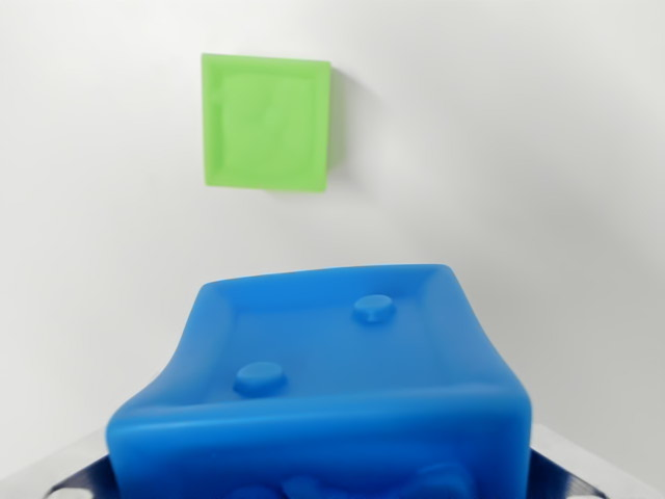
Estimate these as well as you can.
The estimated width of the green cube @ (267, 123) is 5.4 cm.
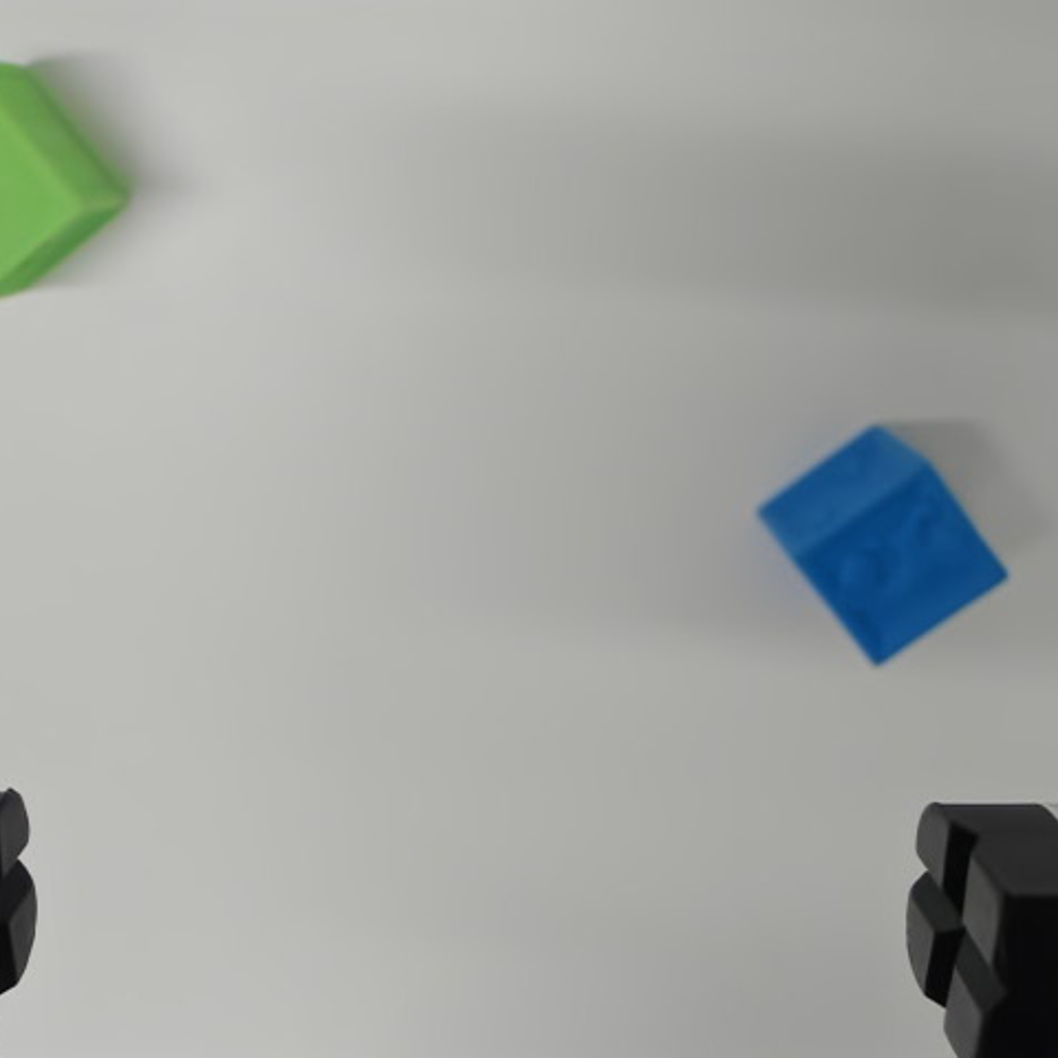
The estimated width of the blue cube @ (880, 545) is 5.4 cm.
